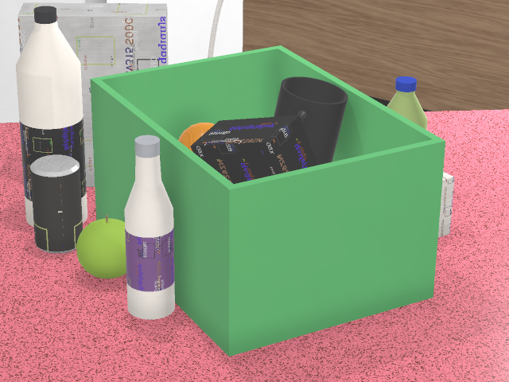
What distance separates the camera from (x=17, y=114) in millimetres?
3664

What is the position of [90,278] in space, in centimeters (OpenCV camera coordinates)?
(-21.7, 11.5, 175.3)

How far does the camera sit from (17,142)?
2.16m

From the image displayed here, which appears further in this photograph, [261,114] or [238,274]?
[261,114]

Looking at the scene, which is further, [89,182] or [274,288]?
[89,182]

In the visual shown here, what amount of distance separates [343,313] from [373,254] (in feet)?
0.28

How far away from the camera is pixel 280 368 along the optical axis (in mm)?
1561

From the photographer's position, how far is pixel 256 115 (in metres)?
1.95

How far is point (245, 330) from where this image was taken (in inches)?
62.23

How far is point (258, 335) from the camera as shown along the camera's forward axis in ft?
5.23

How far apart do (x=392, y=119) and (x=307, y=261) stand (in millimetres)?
236

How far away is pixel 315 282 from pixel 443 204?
32.2 centimetres

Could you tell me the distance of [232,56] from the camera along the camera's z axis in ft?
6.21

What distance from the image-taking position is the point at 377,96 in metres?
4.87

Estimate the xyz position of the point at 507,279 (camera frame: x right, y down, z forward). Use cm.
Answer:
(33.5, 11.8, 176.3)

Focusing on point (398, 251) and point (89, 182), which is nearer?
point (398, 251)

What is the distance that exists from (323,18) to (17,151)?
2885mm
